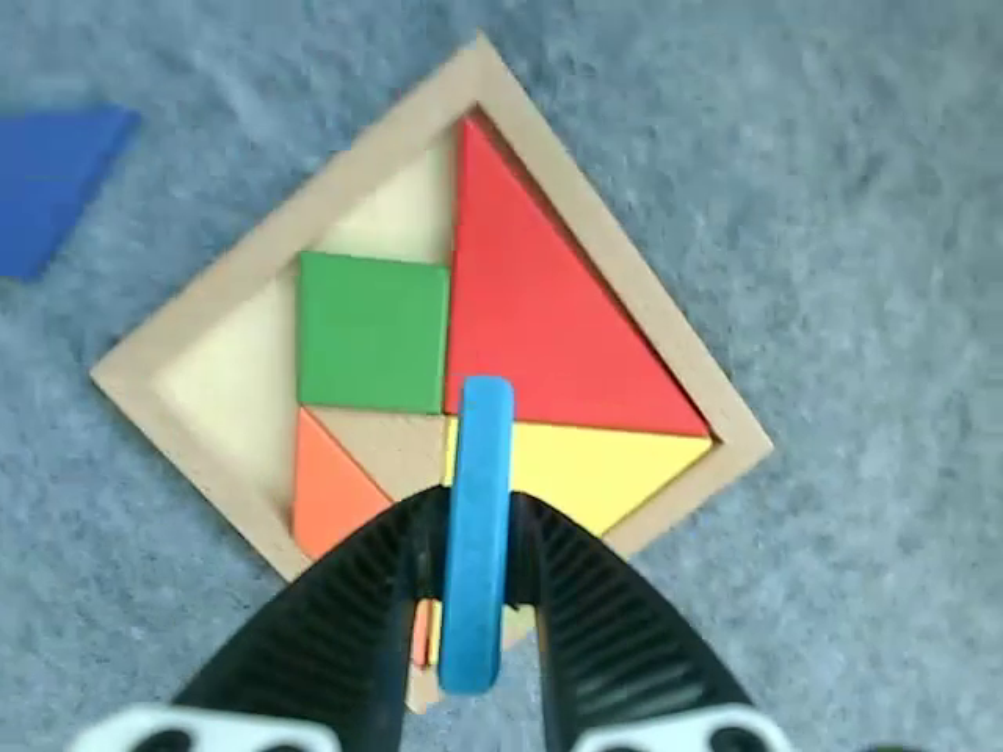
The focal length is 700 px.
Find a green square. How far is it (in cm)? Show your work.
Location: (373, 332)
Opposite edges: (295, 327), (447, 338)
Size in pixels = √((447 − 295)² + (338 − 327)²) = 152 px
Physical size ≈ 3.5 cm
Depth = focal length × physical size ÷ size in pixels = 700 × 3.5 ÷ 152 = 16.1 cm
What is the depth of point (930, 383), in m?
0.192
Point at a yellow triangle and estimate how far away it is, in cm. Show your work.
Location: (611, 467)
Opposite edges: (604, 532), (613, 431)
Size in pixels = √((613 − 604)² + (532 − 431)²) = 101 px
Physical size ≈ 2.7 cm
Depth = focal length × physical size ÷ size in pixels = 700 × 2.7 ÷ 101 = 18.7 cm
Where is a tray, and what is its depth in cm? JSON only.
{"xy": [627, 251], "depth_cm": 17.0}
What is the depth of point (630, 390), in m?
0.175
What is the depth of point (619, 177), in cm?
17.3
